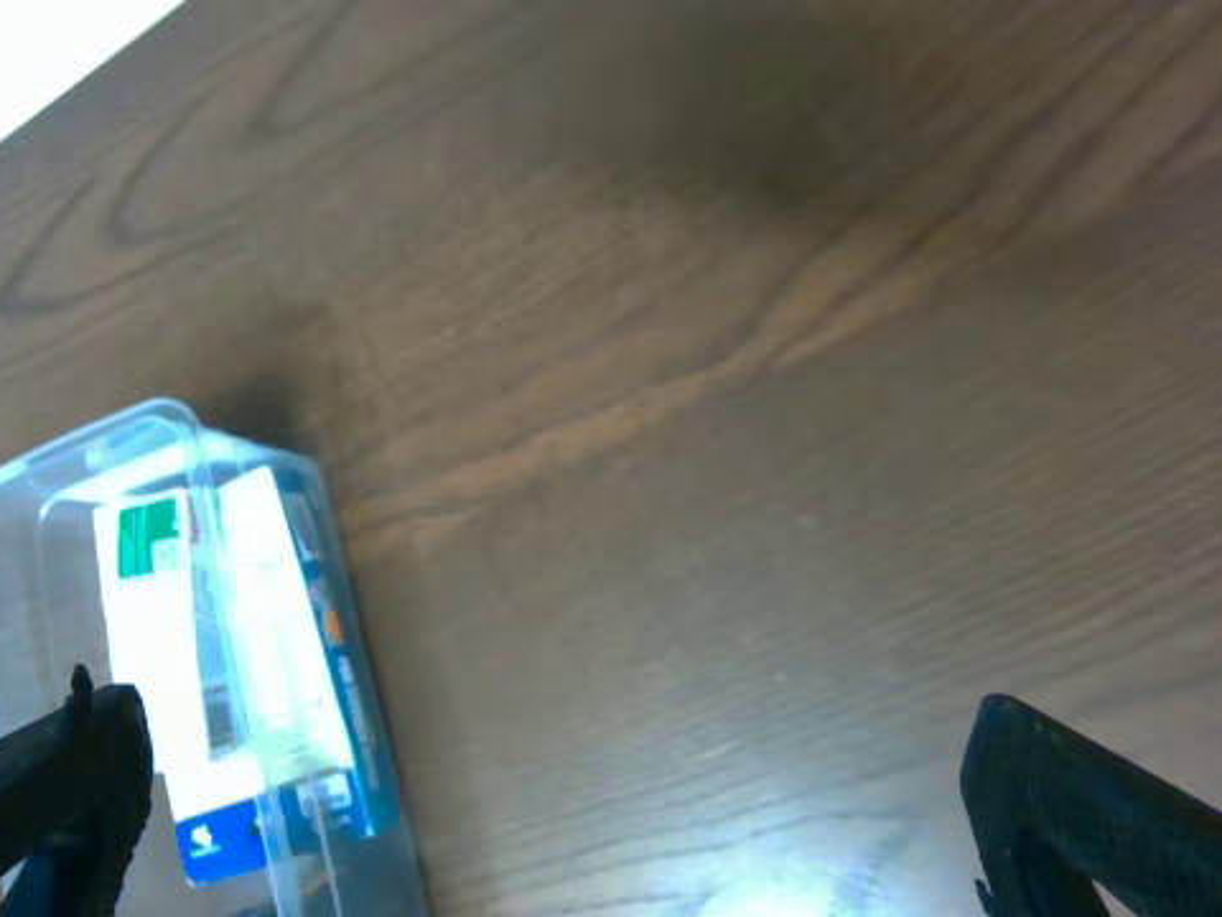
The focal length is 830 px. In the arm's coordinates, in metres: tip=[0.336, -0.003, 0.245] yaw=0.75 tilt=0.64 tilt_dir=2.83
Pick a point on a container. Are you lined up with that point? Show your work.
Container: pixel (146, 536)
Going straight down, the gripper lands at: (775, 617)
Offset right in the image ≈ -0.266 m
Offset up in the image ≈ 0.030 m
Image right, in the arm's axes = (cos(yaw), sin(yaw)) = (cos(0.75), sin(0.75)) = (0.732, 0.682)
Image up, in the arm's axes = (-sin(yaw), cos(yaw)) = (-0.682, 0.732)
Move = offset right × image right + offset up × image up = -0.266 × (0.732, 0.682) + 0.030 × (-0.682, 0.732) = (-0.215, -0.159) m
Goal = tip + move = (0.336, -0.003) + (-0.215, -0.159) = (0.121, -0.162) m
Length of the move = √((-0.215)² + (-0.159)²) = 0.267 m
Lined up (within 0.02 m)? 0.267 ≥ 0.02, so no
